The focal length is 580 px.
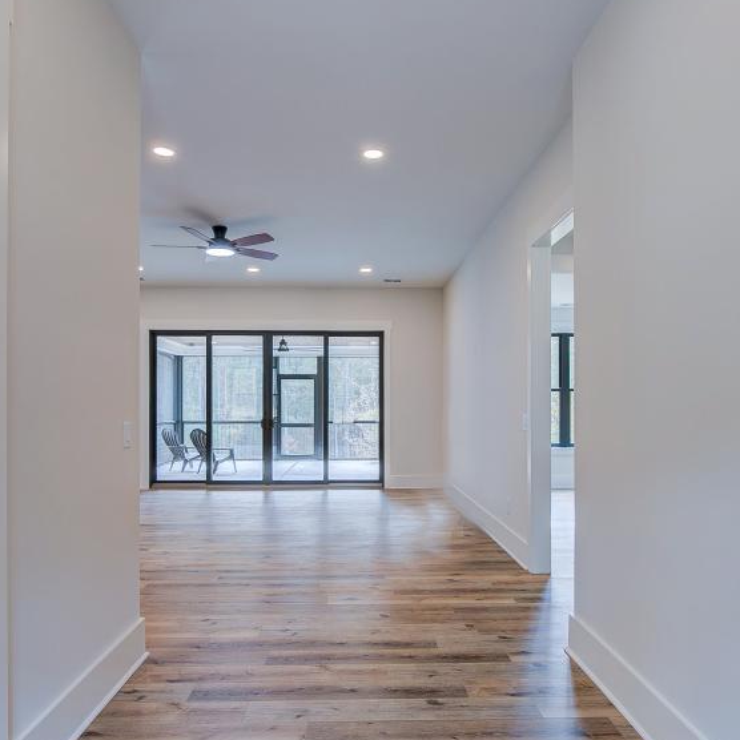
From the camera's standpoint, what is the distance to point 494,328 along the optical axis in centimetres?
507

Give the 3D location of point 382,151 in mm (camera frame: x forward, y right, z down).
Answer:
(3804, 84, -1427)

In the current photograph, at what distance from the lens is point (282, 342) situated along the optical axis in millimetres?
8122

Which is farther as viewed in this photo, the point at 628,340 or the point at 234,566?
the point at 234,566

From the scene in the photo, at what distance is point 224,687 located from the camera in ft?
7.72

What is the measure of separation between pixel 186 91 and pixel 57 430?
2.03 m

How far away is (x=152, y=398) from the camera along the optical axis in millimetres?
7967

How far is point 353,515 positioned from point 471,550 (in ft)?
5.63

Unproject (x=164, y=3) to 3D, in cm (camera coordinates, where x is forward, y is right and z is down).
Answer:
(245, -85, -152)

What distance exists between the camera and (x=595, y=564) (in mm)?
2479

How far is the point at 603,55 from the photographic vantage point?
2489 millimetres

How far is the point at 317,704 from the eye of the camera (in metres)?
2.20

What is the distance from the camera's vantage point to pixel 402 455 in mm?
7992

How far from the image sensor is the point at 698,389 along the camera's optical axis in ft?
5.76

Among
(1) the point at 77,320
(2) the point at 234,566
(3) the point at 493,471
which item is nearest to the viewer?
(1) the point at 77,320

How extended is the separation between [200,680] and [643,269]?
95.5 inches

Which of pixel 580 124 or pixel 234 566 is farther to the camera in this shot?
pixel 234 566

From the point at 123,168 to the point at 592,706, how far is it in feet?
9.70

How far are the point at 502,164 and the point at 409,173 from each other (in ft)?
2.14

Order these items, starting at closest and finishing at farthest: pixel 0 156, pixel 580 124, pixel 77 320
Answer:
pixel 0 156
pixel 77 320
pixel 580 124

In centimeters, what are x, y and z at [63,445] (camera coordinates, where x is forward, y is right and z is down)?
(200, -106, 26)

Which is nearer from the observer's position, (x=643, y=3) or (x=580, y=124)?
(x=643, y=3)

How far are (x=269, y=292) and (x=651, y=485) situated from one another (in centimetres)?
669
